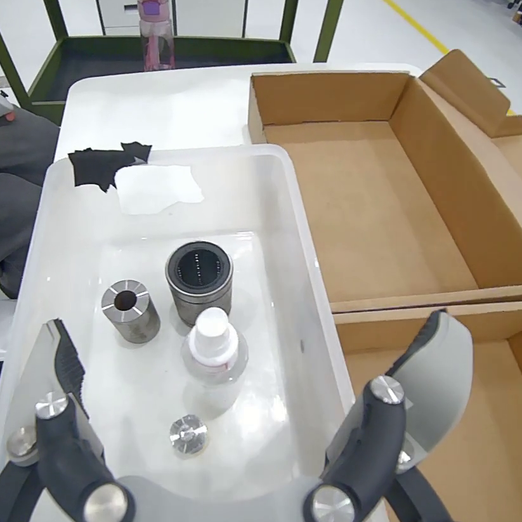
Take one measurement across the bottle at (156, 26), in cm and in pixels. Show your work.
Actual span ≈ 7.2 cm
Edges: (140, 28), (172, 25)
Span in pixels = √((172 - 140)² + (28 - 25)²) = 32 px
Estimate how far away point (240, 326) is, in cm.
28.8
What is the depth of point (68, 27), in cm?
184.8
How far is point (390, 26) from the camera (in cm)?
204.1
